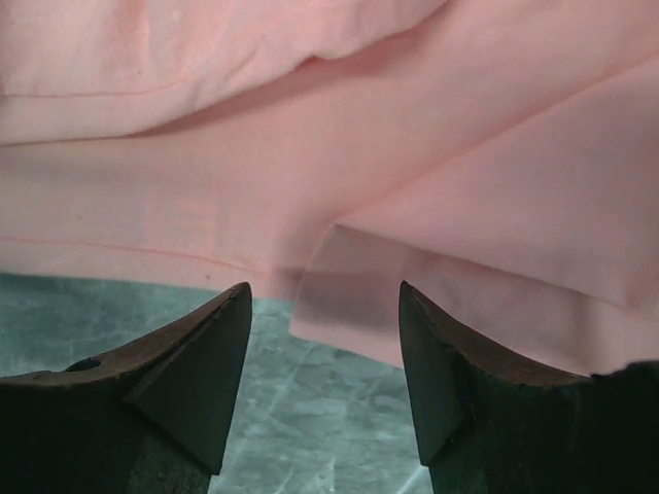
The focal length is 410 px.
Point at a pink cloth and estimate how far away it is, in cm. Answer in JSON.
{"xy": [470, 159], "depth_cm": 14.8}
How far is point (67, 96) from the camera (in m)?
0.163
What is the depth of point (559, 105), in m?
0.137
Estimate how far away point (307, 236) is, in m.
0.168
